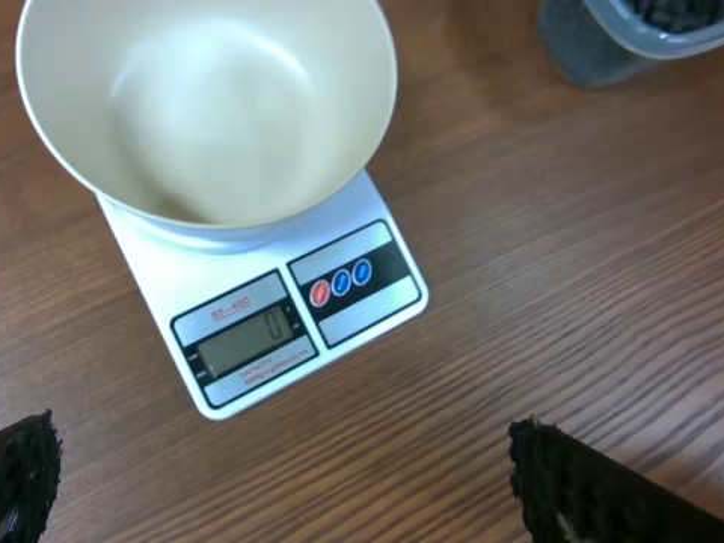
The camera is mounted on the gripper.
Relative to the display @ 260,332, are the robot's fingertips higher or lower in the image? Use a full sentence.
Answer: The robot's fingertips are lower in the image.
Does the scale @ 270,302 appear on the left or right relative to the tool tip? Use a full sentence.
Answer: The scale @ 270,302 lies to the gripper's left.
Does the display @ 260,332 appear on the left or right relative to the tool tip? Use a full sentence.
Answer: The display @ 260,332 lies to the gripper's left.
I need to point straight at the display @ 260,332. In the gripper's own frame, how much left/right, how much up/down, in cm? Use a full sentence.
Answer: To line the gripper up with the display @ 260,332 in its own frame, it should move 2.0 cm to the left and 8.0 cm down.
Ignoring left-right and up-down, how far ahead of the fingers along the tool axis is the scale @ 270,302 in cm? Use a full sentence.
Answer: In the pointing direction, the distance still to close between the jaws and the scale @ 270,302 is 17.2 cm.
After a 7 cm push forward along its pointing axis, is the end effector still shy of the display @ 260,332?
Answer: Yep
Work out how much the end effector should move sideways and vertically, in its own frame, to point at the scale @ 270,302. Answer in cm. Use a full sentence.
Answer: The alignment correction needed for the scale @ 270,302 in the gripper's own frame is 1.5 cm to the left and 6.6 cm down.
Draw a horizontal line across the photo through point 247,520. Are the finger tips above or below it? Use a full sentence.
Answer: The finger tips appear above point 247,520 in the photo.
